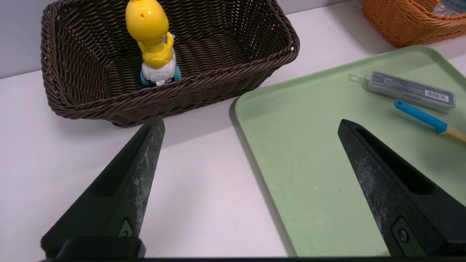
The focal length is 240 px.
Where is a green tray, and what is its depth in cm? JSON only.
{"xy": [290, 113], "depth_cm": 35.6}
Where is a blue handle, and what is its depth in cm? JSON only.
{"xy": [418, 114], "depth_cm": 33.6}
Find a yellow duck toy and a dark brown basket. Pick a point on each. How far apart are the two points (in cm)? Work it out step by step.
Yellow duck toy: at (146, 16), depth: about 27.5 cm
Dark brown basket: at (237, 41), depth: about 41.4 cm
Offset across the image: about 11.2 cm
Depth offset = 41.4 - 27.5 = 13.9 cm
Distance = sqrt(offset across the image^2 + depth offset^2) = sqrt(11.2^2 + 13.9^2) = 17.9 cm
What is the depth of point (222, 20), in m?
0.412
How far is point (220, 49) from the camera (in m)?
0.406
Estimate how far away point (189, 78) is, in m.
0.264
